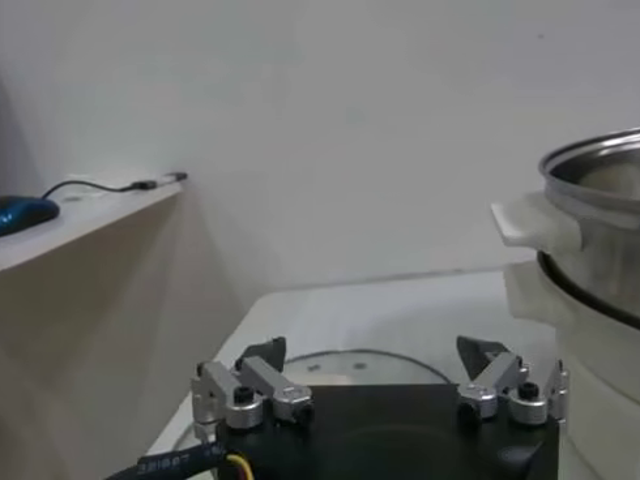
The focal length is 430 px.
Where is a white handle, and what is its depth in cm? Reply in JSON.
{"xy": [536, 227], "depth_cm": 27.3}
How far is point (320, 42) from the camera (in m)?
0.60
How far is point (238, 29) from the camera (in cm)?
61.6
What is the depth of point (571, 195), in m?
0.26
